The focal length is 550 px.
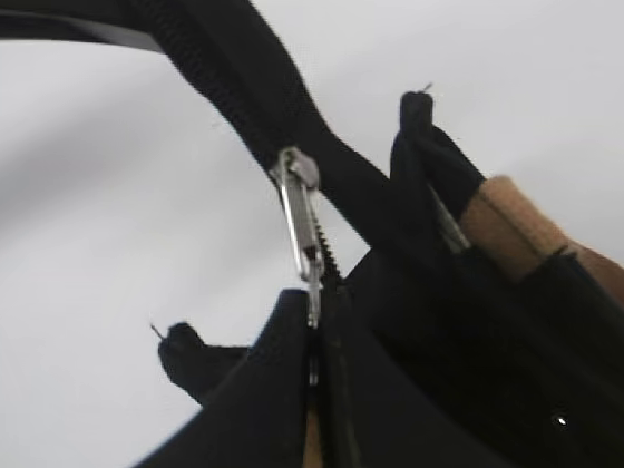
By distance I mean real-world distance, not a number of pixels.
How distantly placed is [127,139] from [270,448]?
386mm

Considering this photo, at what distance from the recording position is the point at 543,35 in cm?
39.5

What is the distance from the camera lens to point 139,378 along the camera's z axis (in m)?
0.343

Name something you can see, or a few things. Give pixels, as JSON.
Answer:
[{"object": "zipper", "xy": [202, 40]}]

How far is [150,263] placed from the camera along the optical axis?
1.223 feet

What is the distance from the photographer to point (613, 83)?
0.371 metres

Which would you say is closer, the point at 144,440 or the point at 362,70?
the point at 144,440

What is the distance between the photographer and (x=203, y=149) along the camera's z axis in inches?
15.74

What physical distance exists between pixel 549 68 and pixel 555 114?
38 mm

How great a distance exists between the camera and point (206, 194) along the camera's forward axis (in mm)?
386

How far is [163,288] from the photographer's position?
0.364 meters

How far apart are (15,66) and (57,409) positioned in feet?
0.948

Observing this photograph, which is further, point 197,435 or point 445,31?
point 445,31

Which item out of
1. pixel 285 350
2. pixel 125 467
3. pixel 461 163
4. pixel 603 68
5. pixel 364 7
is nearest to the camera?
pixel 285 350

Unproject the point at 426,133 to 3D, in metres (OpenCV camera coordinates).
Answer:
(0.036, -0.032, 0.172)

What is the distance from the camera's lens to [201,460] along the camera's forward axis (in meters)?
0.063

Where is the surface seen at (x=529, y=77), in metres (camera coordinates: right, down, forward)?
(0.154, -0.111, 0.385)
